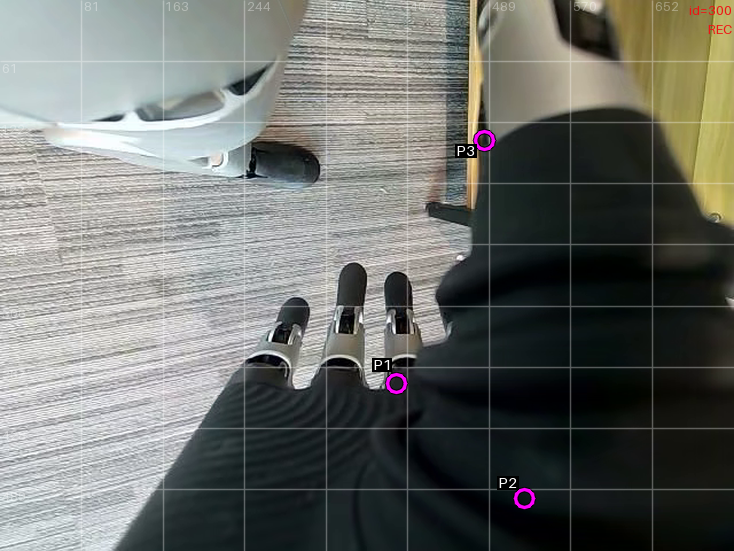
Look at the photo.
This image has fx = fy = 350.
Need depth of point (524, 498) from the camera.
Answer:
34 millimeters
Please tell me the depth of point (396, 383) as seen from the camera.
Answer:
70 millimeters
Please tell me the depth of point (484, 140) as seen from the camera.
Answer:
62 millimeters
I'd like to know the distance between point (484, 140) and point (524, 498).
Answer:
53 millimeters
